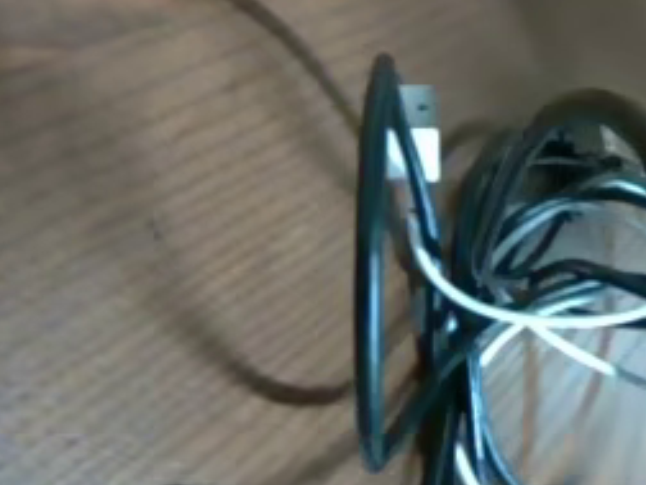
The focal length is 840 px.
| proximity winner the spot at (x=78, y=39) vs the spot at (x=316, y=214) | the spot at (x=78, y=39) |
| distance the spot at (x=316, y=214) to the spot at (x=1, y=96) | 3 in |
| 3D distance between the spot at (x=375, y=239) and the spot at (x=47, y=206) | 3 in |
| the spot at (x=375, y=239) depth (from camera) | 8 in |
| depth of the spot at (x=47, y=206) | 6 in |
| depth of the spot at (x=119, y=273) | 7 in |
